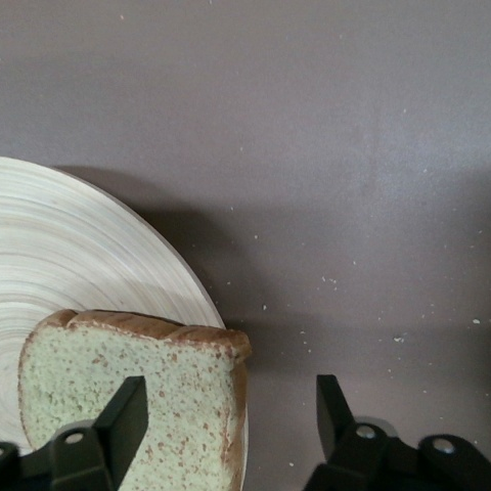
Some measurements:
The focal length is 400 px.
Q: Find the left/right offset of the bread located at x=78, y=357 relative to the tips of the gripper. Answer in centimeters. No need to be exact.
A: Maybe 8 cm left.
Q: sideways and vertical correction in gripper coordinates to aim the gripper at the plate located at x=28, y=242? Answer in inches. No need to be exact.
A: It's 5 in left and 2 in up.
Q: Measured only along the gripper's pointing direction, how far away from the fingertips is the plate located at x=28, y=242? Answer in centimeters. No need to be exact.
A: 7 cm ahead.
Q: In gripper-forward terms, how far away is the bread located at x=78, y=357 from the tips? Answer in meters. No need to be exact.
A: About 0.04 m.
